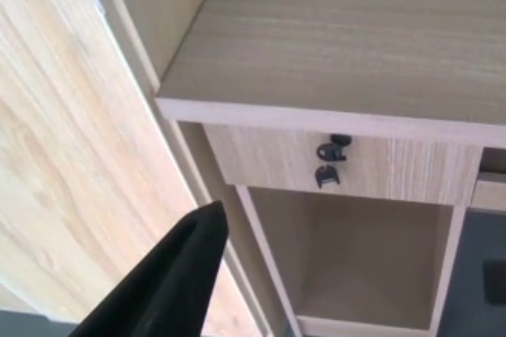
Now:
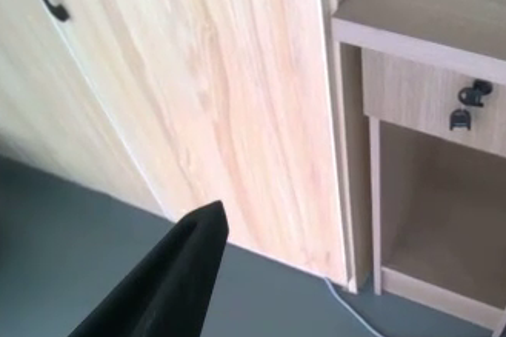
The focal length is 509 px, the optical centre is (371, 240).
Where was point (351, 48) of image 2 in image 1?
[190, 124]
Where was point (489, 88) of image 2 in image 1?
[348, 140]
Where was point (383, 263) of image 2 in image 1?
[296, 312]
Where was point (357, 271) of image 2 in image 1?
[272, 325]
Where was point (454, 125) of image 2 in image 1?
[321, 182]
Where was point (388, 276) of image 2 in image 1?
[305, 322]
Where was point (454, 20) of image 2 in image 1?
[293, 76]
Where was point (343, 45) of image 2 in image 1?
[181, 123]
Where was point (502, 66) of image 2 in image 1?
[353, 119]
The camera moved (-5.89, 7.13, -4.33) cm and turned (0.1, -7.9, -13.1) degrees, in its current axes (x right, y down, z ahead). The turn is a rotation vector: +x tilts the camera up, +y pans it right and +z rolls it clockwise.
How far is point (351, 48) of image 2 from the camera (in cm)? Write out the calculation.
Same point in image 1: (190, 124)
Lens distortion: small
Without the rotation = (190, 124) rotated by (-0.1, 7.9, 13.1) degrees = (295, 100)
Parallax in x = 295 - 351 = -56 px
Pixels from centre = 295 - 371 = -76 px
Depth = (focal length * move right - pixels from centre * move ahead) / parallax = (509 * (-5.89) - (-76) * (-4.33)) / (-56) = (-2998.01 - 329.08) / (-56) = -3327.09 / (-56) = 59.4 cm
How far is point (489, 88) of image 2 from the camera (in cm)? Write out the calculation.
Same point in image 1: (348, 140)
Lens distortion: small
Without the rotation = (348, 140) rotated by (-0.1, 7.9, 13.1) degrees = (441, 146)
Parallax in y = 146 - 88 = 58 px
Pixels from centre = 146 - 240 = -94 px
Depth = (focal length * move down - pixels from centre * move ahead) / parallax = (509 * 7.13 - (-94) * (-4.33)) / 58 = (3629.17 - 407.02) / 58 = 3222.15 / 58 = 55.6 cm
